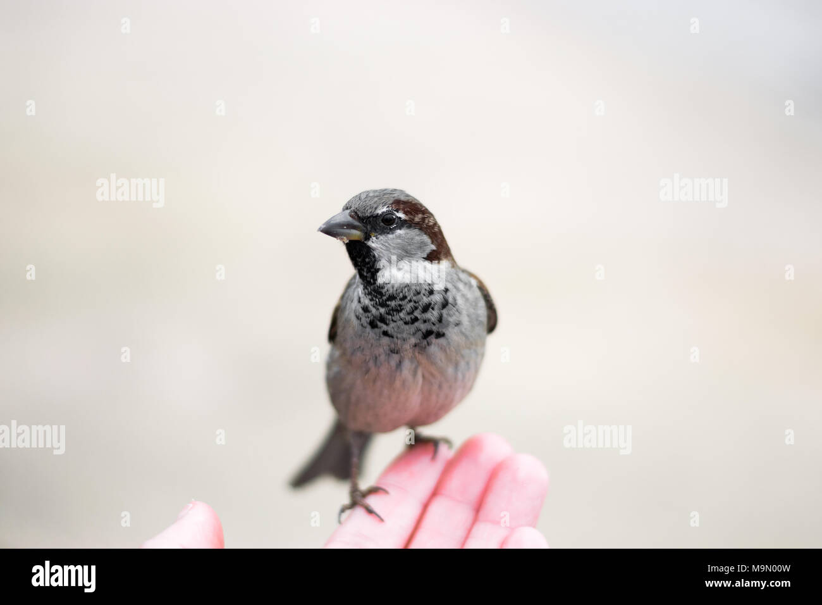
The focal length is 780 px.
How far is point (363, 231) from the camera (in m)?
0.20
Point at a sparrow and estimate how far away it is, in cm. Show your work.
Position in the image: (397, 333)
Opposite edges: (367, 511), (419, 202)
Apparent span = √((419 - 367)² + (511 - 202)²) = 313 px
Physical span ≈ 8.5 cm
Depth = focal length × physical span / apparent span = 780 × 8.5 / 313 = 21.2 cm
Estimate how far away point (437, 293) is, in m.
0.21
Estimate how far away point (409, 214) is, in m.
0.20
